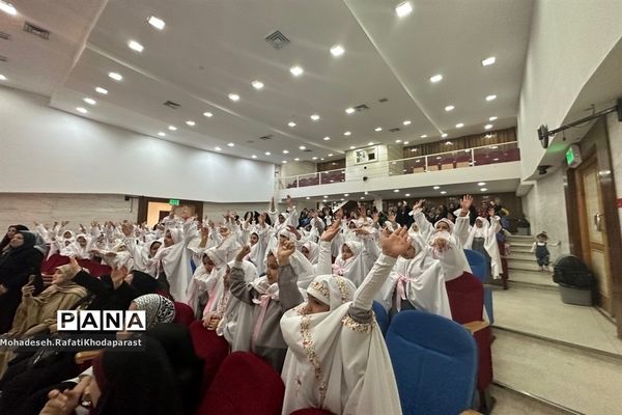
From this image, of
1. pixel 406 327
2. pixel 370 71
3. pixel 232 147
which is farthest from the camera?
pixel 232 147

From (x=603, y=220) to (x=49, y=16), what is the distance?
407 inches

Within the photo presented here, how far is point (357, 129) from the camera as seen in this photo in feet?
38.9

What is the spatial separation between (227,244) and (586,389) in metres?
3.58

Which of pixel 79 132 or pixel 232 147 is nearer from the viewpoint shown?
pixel 79 132

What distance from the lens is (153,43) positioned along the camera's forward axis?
5926 millimetres

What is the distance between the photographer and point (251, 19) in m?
5.24

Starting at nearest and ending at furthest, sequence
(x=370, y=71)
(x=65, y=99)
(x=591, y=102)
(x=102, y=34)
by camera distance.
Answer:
(x=591, y=102), (x=102, y=34), (x=370, y=71), (x=65, y=99)

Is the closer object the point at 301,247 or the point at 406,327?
the point at 406,327

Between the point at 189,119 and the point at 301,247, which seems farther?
the point at 189,119

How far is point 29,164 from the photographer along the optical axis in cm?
889

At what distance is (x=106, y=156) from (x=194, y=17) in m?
8.62

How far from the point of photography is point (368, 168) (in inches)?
524

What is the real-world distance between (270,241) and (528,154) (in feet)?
23.3

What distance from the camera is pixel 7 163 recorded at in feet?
27.8

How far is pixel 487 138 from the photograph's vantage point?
13.6 m

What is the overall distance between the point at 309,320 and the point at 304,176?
15.0m

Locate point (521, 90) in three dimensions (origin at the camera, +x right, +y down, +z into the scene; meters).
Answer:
(6.48, -3.58, 7.83)

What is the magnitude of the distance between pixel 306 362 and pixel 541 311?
4.27 meters

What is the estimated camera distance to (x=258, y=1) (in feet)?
15.8

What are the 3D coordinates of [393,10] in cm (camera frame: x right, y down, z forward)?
(166, -396, 514)

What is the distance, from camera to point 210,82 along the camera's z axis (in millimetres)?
7668

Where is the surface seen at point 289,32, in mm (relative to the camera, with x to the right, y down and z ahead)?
(-471, -3875, 5656)
